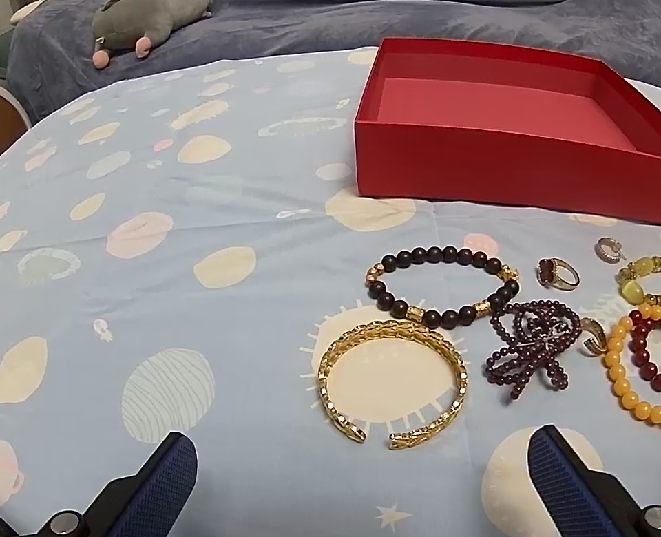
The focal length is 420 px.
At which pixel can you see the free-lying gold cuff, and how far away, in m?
(393,379), 0.165 m

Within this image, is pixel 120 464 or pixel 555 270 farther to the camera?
pixel 555 270

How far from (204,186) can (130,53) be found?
3.137 feet

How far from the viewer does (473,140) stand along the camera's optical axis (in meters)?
0.219

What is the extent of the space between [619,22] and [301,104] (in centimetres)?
113.7

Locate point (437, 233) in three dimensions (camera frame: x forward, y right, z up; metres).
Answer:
(0.228, 0.059, 0.020)

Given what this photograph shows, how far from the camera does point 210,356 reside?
0.183 m

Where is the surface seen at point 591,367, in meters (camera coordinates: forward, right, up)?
(0.157, 0.114, -0.041)

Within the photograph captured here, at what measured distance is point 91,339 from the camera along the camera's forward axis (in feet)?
0.649

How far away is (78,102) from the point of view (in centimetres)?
55.8

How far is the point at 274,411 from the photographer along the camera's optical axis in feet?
0.526

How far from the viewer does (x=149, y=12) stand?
0.912 metres

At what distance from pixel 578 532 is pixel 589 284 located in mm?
154

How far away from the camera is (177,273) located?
8.90 inches

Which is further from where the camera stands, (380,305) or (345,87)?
(345,87)

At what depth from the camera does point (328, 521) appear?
4.96 inches

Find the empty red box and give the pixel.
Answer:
(524, 166)

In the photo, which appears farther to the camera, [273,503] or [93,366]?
[93,366]

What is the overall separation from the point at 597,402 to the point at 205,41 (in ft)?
3.576
